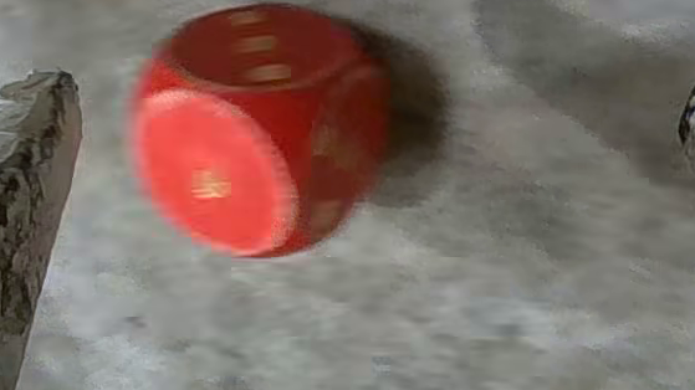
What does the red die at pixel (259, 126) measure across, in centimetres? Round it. 6 cm
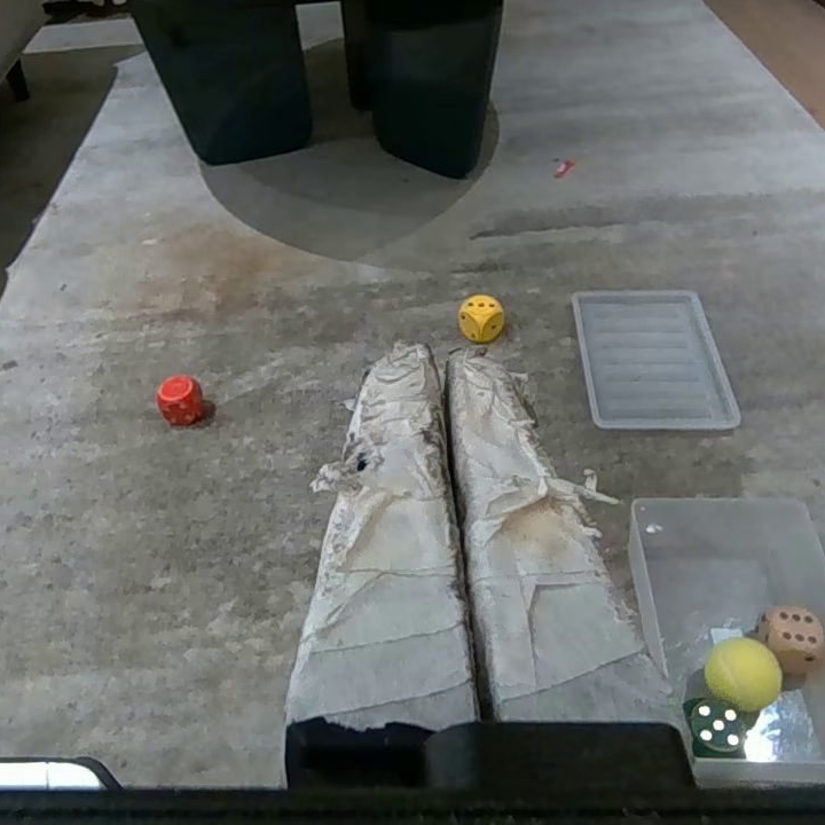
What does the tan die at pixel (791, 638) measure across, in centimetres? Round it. 6 cm
